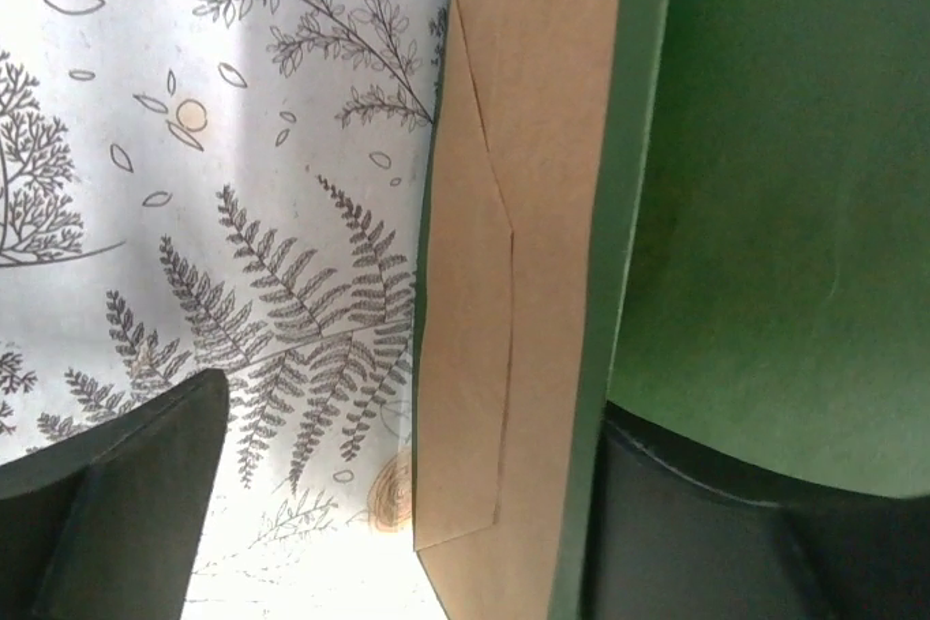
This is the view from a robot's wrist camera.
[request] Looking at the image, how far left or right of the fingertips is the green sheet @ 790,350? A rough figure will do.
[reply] right by 4 inches
